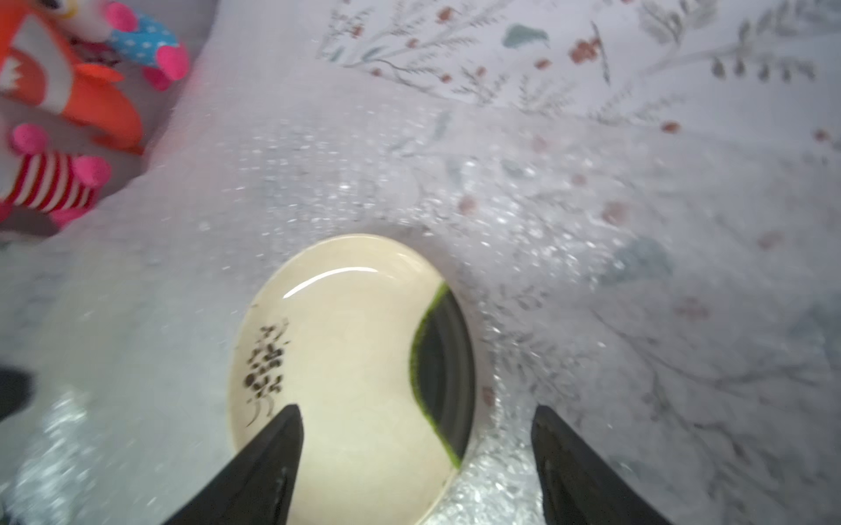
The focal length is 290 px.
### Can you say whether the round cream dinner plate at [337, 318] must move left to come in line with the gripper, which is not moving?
No.

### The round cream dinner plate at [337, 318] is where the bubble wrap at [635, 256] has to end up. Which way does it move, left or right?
Left.

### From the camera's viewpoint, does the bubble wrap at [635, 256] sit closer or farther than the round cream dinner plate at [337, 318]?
Closer.

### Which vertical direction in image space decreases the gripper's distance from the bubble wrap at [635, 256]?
Up.

